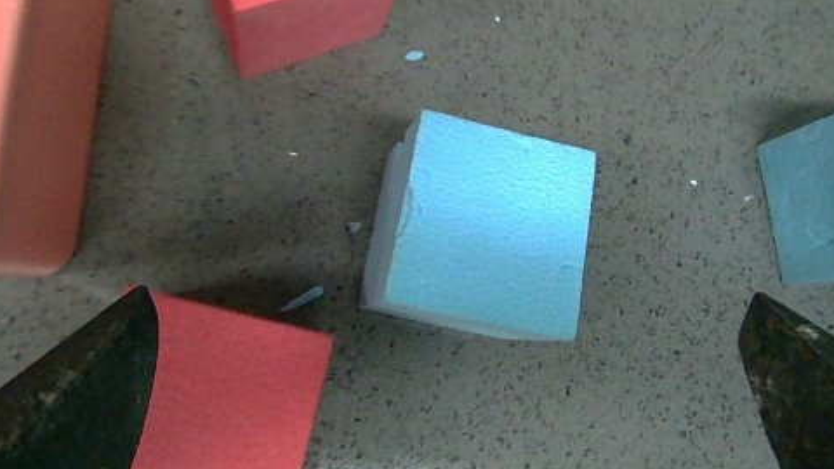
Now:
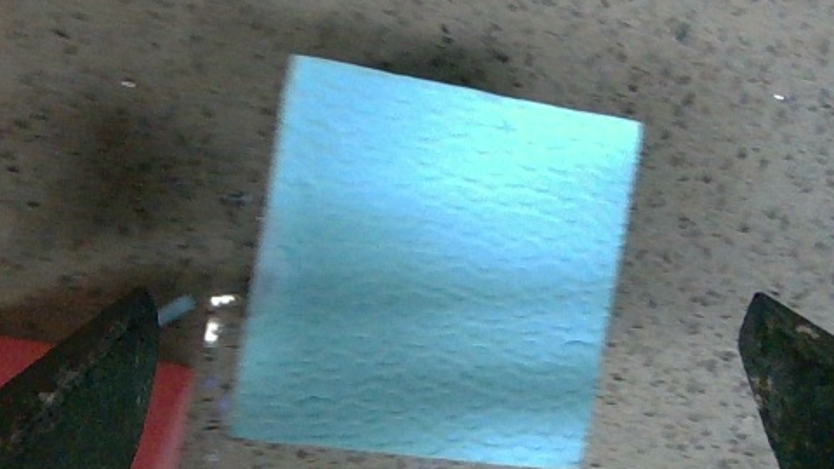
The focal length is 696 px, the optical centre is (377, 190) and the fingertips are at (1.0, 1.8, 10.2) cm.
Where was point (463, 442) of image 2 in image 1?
[508, 317]
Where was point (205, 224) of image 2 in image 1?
[334, 241]
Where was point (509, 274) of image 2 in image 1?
[531, 225]
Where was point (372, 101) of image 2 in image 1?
[460, 133]
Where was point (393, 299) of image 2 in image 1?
[470, 234]
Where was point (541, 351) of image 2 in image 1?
[549, 269]
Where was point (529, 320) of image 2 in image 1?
[542, 251]
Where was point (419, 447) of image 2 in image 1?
[485, 318]
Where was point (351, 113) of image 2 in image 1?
[449, 138]
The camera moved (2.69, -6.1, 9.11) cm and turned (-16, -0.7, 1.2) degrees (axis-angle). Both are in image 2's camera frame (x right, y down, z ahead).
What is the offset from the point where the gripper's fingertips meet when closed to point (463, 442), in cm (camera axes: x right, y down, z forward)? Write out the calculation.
Same point in image 1: (508, 317)
Lens distortion: small
With the camera's turn undone = (508, 317) rotated by (16, 0.7, -1.2) degrees = (516, 118)
Shift in y = 118 - 442 = -324 px
Pixels from centre = 118 - 190 = -72 px
Depth = (focal length * move down - pixels from centre * move ahead) / shift = (696 * (-6.1) - (-72) * 9.11) / (-324) = (-4245.6 - (-655.92)) / (-324) = -3589.68 / (-324) = 11.1 cm
Right of the camera = (x - centre x) * depth / focal length = (463 - 377) * 11.1 / 696 = 1.4 cm
Down from the camera = (y - centre y) * depth / focal length = (442 - 190) * 11.1 / 696 = 4.0 cm
From the fingertips = (right, down, depth) - fingertips = (1.4, 4.0, 11.1) - (1.0, 1.8, 10.2) = (0.4, 2.2, 0.9) cm
If I closed now, would that point be between the fingertips? no
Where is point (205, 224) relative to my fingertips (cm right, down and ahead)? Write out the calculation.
Same point in image 1: (334, 241)
Lens distortion: small
With the camera's turn undone = (334, 241) rotated by (16, 0.7, -1.2) degrees = (341, 45)
Shift in y = 45 - 224 = -179 px
Pixels from centre = 45 - 190 = -145 px
Depth = (focal length * move down - pixels from centre * move ahead) / shift = (696 * (-6.1) - (-145) * 9.11) / (-179) = (-4245.6 - (-1320.95)) / (-179) = -2924.65 / (-179) = 16.3 cm
Right of the camera = (x - centre x) * depth / focal length = (205 - 377) * 16.3 / 696 = -4.0 cm
Down from the camera = (y - centre y) * depth / focal length = (224 - 190) * 16.3 / 696 = 0.8 cm
From the fingertips = (right, down, depth) - fingertips = (-4.0, 0.8, 16.3) - (1.0, 1.8, 10.2) = (-5.0, -1.0, 6.1) cm
If I closed now, would that point be between the fingertips? no
